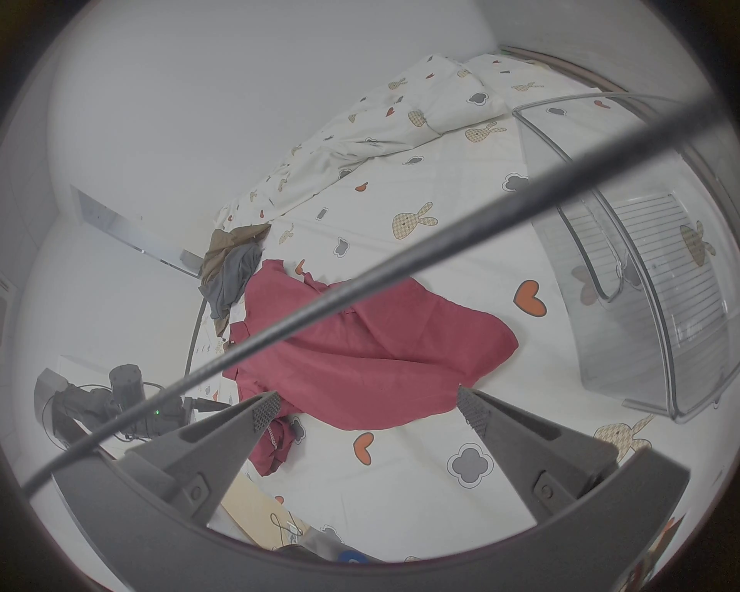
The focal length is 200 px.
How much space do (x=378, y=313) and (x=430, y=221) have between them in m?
0.176

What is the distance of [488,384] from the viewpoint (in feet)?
0.584

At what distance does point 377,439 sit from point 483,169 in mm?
439

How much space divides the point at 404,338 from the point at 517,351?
12.5cm

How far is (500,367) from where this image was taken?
0.177 metres

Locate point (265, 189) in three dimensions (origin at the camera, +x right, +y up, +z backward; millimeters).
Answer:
(-511, 530, -847)

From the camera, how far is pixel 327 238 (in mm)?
457

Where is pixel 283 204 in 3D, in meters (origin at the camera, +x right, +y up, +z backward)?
(-0.342, 0.372, -0.726)

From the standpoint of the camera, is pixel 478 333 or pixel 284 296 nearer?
pixel 478 333

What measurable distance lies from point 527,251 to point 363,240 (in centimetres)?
27.5

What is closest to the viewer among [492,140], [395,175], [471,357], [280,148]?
[471,357]

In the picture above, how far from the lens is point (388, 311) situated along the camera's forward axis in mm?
246

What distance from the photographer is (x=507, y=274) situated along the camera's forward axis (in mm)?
206

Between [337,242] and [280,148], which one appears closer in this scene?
[337,242]

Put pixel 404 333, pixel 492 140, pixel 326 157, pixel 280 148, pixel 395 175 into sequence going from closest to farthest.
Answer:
pixel 404 333 < pixel 492 140 < pixel 395 175 < pixel 326 157 < pixel 280 148

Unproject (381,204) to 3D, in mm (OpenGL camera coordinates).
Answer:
(26, 189, -388)

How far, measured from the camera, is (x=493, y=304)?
0.672 ft

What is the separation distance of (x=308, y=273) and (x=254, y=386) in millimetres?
276

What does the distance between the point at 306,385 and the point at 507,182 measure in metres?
0.415

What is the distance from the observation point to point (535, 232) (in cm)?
19.7

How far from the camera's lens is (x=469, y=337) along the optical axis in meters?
0.190

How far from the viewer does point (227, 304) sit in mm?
674

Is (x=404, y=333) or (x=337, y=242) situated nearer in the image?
(x=404, y=333)
